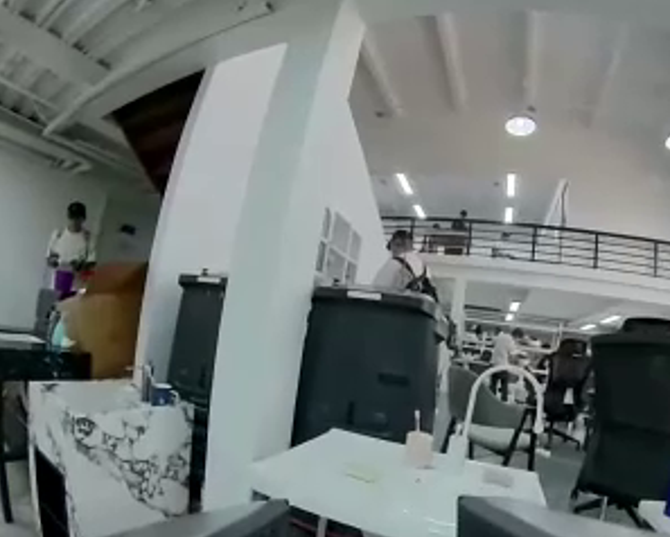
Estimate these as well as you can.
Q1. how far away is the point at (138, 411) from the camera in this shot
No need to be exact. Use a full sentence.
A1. The point at (138, 411) has a depth from the camera of 98 cm.

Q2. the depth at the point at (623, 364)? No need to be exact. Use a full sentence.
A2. The distance from the camera to the point at (623, 364) comes out to 88 cm.

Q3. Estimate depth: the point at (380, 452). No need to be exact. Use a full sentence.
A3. The z-distance from the camera to the point at (380, 452) is 96 cm.

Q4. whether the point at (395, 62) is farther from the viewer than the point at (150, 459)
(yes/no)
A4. yes

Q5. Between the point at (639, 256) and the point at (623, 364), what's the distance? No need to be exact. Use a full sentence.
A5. The 3D distance between the point at (639, 256) and the point at (623, 364) comes to 696 cm.

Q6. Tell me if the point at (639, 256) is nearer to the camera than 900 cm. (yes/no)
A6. yes

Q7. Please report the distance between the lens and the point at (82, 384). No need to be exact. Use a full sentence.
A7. Measured from the camera, the point at (82, 384) is 124 cm away.

